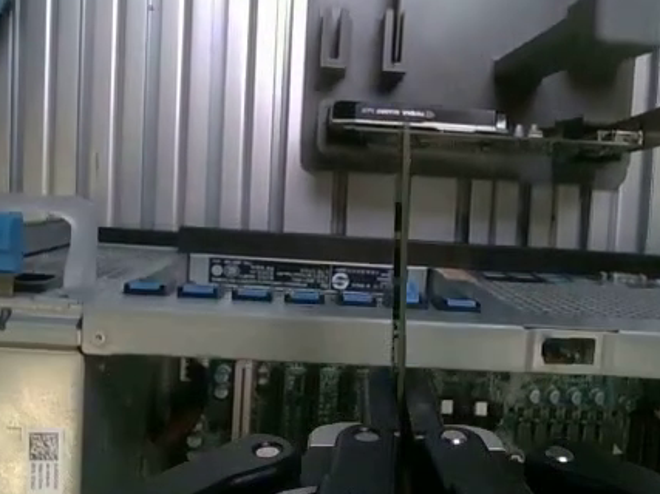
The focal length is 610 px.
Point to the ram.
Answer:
(401,294)

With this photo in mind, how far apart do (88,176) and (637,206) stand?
0.35m

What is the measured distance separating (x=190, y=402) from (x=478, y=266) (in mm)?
184

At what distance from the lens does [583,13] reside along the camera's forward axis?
0.809ft

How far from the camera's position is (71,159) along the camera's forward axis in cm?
36.9

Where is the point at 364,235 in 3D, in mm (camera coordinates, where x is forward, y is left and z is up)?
(384, -21, 7)

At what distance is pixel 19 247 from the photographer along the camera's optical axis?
22.0cm

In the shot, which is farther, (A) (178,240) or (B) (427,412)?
(A) (178,240)

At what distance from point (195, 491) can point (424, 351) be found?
0.445ft

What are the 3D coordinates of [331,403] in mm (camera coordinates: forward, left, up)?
(374, -1, -95)

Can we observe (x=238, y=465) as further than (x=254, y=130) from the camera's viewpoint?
No

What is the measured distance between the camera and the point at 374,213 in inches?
15.08

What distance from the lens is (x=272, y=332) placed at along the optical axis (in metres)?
0.21

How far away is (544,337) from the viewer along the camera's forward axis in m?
0.22

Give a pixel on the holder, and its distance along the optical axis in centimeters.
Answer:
[467, 16], 36.5 centimeters

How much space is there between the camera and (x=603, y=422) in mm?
380

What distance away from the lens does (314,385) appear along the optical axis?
1.220 feet

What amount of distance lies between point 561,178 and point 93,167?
292 mm
